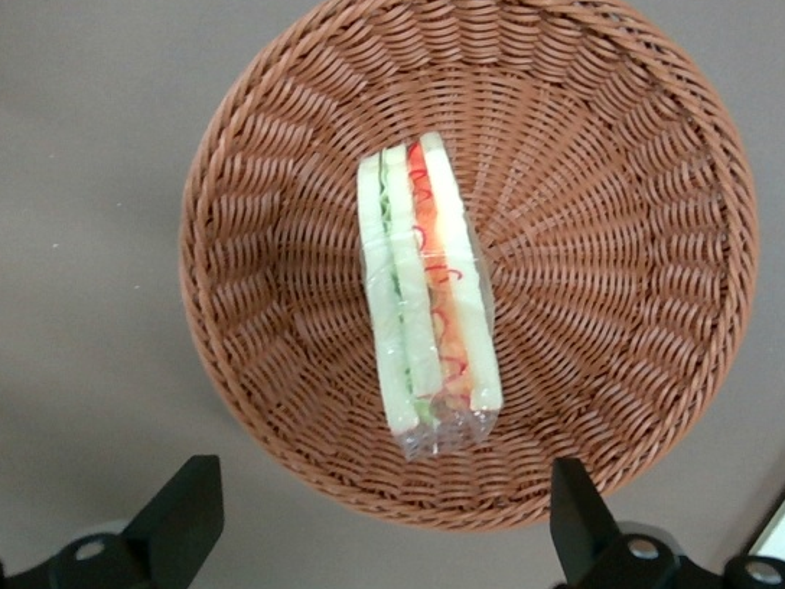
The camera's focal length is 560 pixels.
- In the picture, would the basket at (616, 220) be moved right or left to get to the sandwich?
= left
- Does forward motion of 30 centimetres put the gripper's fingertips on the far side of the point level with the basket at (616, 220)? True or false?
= true
